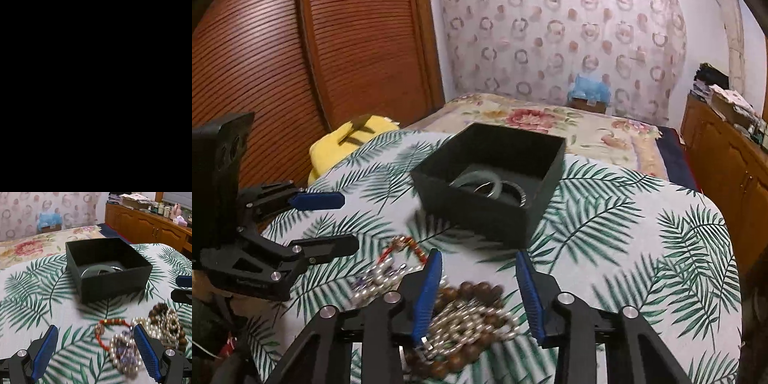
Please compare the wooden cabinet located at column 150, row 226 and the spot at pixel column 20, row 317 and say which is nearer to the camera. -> The spot at pixel column 20, row 317
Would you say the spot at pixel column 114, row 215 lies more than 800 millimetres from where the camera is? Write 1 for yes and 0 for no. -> 1
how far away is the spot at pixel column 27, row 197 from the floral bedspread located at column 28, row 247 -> 1089 millimetres
